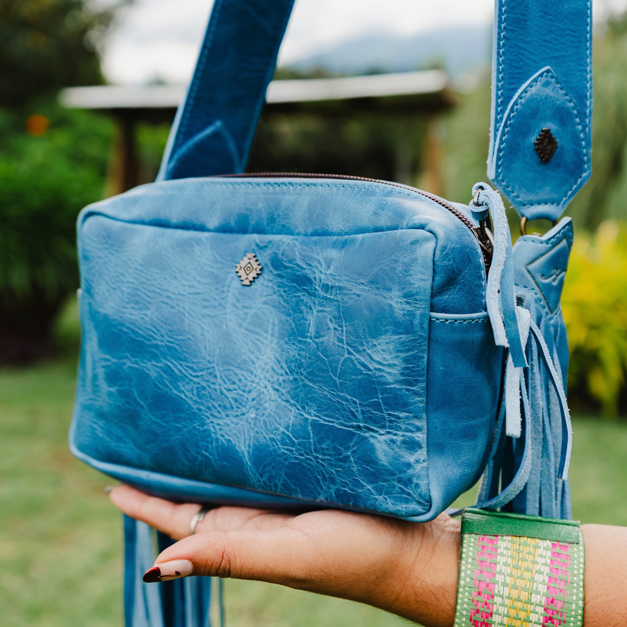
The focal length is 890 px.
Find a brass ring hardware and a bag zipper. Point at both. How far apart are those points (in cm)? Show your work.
Brass ring hardware: at (525, 225), depth ≈ 44.7 cm
Bag zipper: at (457, 213), depth ≈ 43.7 cm
Offset in the image plane ≈ 3.6 cm
Depth offset = 44.7 − 43.7 = 1.0 cm
Total distance = √(offset in the image plane² + depth offset²) = √(3.6² + 1.0²) = 3.7 cm
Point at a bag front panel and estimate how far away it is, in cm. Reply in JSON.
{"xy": [258, 360], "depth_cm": 45.8}
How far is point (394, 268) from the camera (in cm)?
42.3
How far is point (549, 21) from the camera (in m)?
0.43
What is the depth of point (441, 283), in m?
0.42
